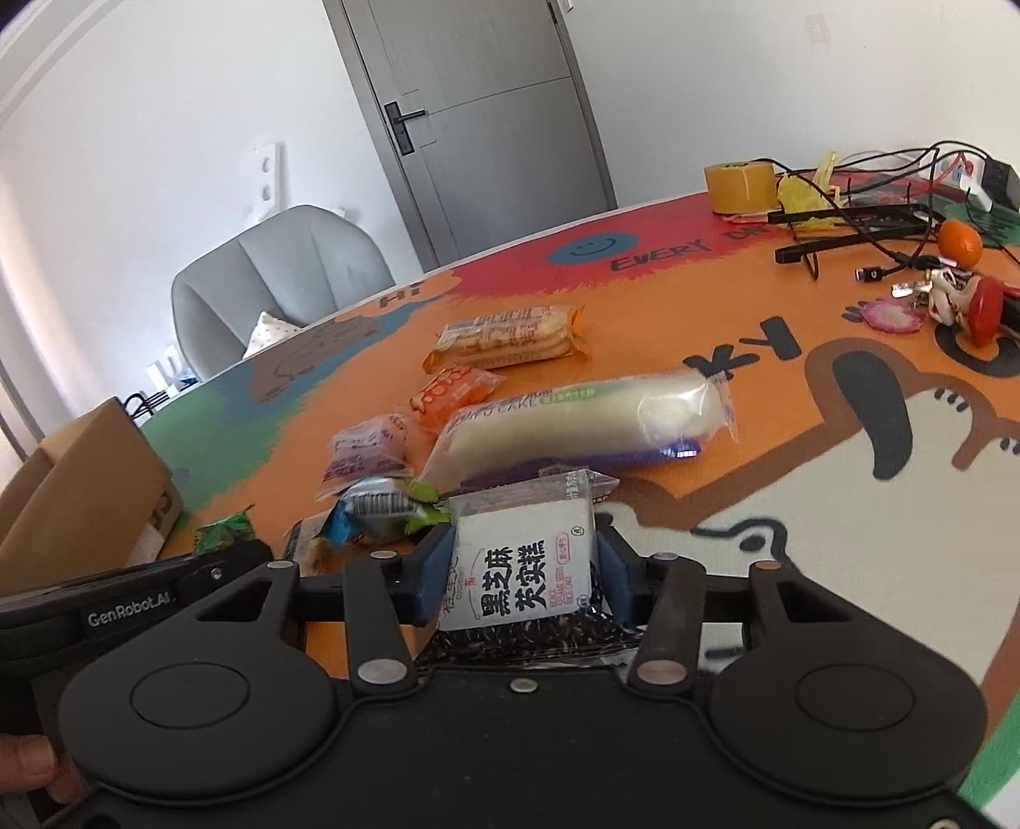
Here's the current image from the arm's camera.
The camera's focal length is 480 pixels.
Query: How far off is the orange packet near [529, 335] from whoever took this picture, in inches? No need to be exact. Just the number.
Result: 11
Query: From end to end, how long is the orange packet near [529, 335], in inches? No need to be exact. Just the number.
Result: 4
